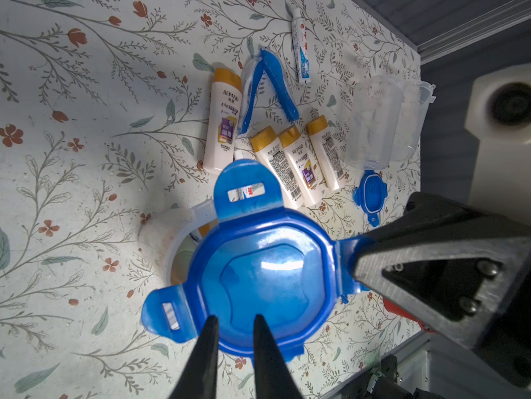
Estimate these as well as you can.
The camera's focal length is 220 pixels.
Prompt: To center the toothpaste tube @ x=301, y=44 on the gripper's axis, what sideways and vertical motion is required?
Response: 10.9 centimeters to the right, then 13.3 centimeters up

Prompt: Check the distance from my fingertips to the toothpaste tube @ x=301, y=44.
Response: 39.1 centimeters

